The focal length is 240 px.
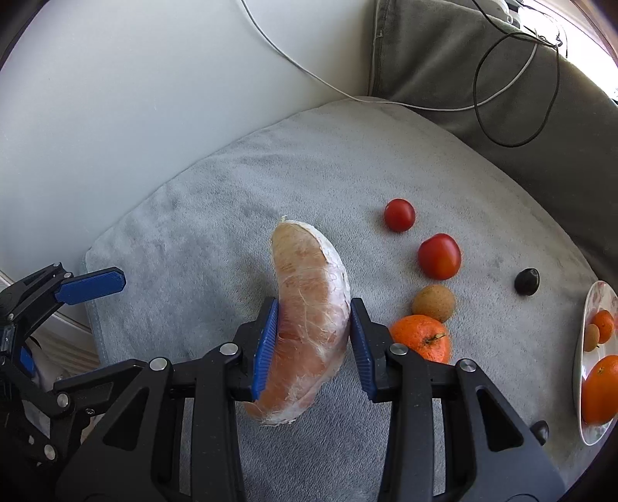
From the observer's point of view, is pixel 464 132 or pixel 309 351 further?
pixel 464 132

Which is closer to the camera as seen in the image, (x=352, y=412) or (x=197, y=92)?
(x=352, y=412)

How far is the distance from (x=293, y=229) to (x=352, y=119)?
0.217 meters

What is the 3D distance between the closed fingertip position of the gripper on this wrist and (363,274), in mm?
48

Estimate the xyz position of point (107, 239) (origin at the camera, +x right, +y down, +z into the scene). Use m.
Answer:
(-0.210, -0.005, 0.180)

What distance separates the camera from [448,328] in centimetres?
13.3

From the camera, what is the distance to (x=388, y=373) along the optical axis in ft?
0.223

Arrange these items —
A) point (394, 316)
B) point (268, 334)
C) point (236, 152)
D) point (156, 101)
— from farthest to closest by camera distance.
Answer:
point (236, 152)
point (156, 101)
point (394, 316)
point (268, 334)

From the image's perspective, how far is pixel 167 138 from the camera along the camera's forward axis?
198mm

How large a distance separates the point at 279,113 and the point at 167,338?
0.281 m

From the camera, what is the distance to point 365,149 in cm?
23.5

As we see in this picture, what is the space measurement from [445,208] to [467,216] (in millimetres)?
24

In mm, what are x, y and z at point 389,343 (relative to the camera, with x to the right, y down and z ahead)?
(30, 38, 81)

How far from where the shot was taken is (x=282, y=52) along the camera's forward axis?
0.211 metres

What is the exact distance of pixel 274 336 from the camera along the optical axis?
0.327 ft

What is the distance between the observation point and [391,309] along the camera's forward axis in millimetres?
143

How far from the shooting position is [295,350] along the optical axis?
0.305ft

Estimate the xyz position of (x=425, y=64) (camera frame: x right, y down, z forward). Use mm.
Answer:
(161, -249, 232)

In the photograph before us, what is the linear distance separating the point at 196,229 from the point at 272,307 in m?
0.115

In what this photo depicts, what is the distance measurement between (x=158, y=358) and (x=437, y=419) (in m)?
0.147

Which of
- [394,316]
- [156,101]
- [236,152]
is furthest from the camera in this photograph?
[236,152]

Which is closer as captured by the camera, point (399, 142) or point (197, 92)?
point (197, 92)

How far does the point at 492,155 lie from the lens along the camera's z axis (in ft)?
0.782

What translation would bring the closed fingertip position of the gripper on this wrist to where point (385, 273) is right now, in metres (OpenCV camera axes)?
(0.051, -0.016, 0.029)

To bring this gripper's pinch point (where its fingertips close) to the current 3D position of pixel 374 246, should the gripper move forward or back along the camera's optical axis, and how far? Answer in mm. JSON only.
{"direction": "forward", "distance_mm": 40}

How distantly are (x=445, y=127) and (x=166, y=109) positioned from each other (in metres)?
0.355

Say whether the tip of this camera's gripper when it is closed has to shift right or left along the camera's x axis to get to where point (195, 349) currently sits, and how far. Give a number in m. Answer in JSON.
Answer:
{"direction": "left", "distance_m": 0.073}
